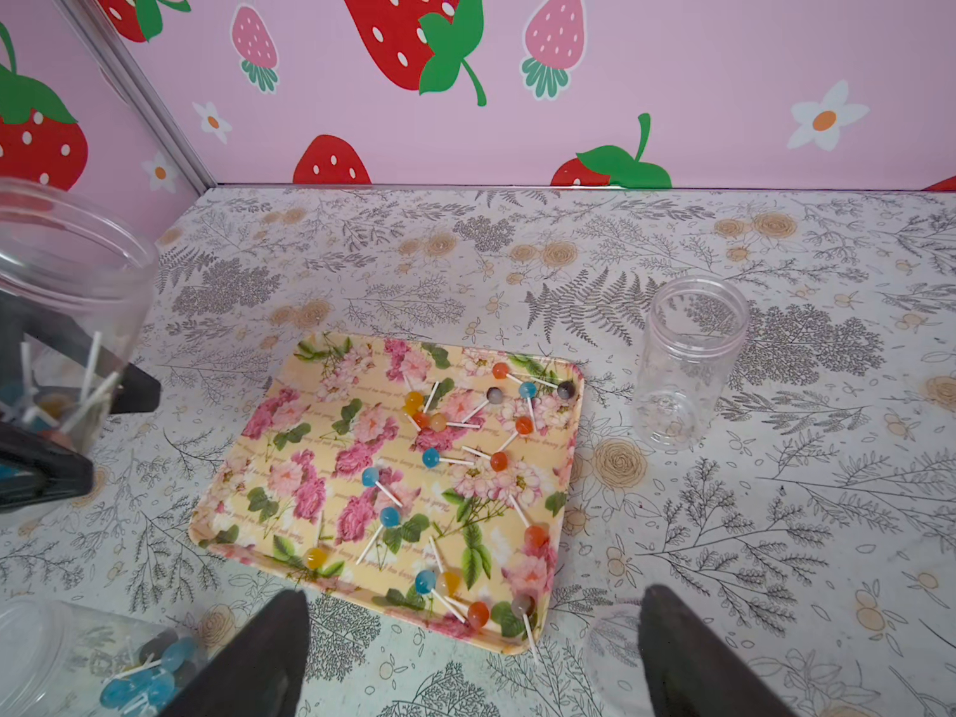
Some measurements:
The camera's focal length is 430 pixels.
**Placing cropped thumbnails of the empty jar at (693, 369) and the candies side by side in their original left-to-right order, which would be at the left end, the candies or the empty jar at (693, 369)? Answer in JSON.**
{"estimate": "the candies"}

**If this photo were flipped left-to-right, would the candies be to the left or right of the empty jar at (693, 369)? Answer in JSON.**
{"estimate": "right"}

**Moving sideways, through which edge could the held jar at (40, 296) leave the frame only after the longer trip: right or left? Answer in JSON.**
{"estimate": "right"}

**Reading the picture upward from its lower edge, which comes last, the candies or the held jar at (40, 296)? Answer in JSON.**
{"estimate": "the held jar"}

